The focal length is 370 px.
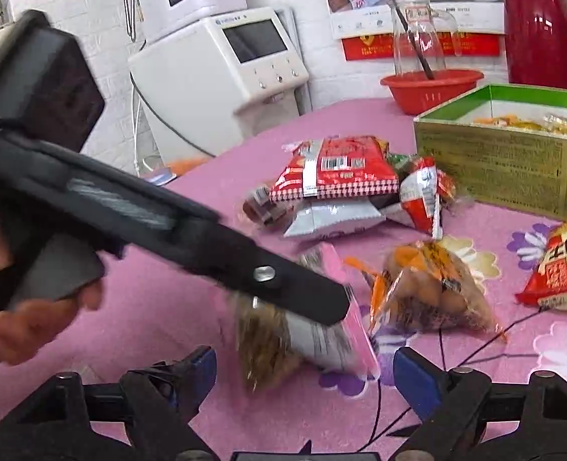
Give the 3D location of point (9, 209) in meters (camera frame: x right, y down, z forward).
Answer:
(-0.121, -0.012, 0.133)

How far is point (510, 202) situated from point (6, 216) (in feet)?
1.090

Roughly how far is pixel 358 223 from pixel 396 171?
58 millimetres

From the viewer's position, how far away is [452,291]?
16.4cm

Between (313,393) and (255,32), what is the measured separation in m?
0.814

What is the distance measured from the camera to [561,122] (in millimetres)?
294

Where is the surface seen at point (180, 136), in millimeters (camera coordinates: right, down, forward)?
(-278, -254, 966)

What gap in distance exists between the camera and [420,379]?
10.1 cm

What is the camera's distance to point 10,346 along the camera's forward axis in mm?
139

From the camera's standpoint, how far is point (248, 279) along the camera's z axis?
121 mm

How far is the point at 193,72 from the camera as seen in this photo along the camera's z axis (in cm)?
80.3

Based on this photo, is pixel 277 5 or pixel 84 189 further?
pixel 277 5

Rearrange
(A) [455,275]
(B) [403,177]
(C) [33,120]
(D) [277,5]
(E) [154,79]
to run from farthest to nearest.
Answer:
(E) [154,79] > (D) [277,5] > (B) [403,177] > (A) [455,275] > (C) [33,120]

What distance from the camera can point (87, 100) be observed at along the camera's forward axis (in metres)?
0.175

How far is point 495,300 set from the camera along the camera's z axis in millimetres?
191

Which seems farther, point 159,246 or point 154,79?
point 154,79

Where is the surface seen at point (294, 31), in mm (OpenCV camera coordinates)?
(21, -497, 846)

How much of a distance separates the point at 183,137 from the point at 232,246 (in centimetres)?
92.0

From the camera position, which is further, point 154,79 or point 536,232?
point 154,79

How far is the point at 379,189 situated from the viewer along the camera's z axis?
26.0cm

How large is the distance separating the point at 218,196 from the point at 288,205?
19.7 centimetres

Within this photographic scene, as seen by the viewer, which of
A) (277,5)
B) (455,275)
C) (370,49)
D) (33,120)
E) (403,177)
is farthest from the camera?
(277,5)

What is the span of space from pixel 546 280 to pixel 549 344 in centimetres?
3.8
